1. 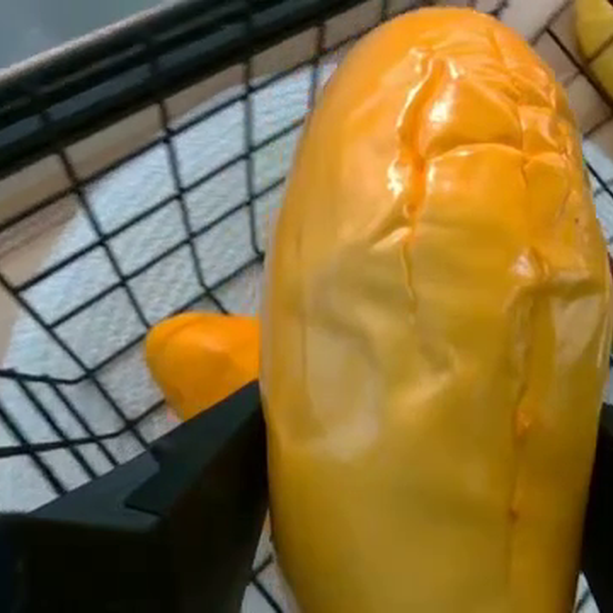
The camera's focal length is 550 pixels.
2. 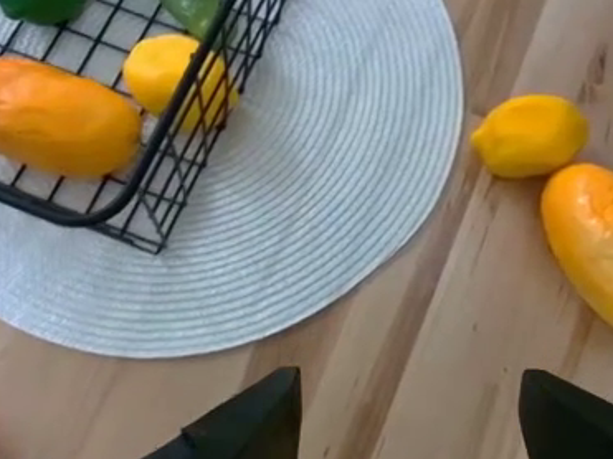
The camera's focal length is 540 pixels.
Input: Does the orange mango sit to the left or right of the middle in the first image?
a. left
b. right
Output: b.
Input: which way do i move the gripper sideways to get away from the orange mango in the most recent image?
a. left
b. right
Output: b.
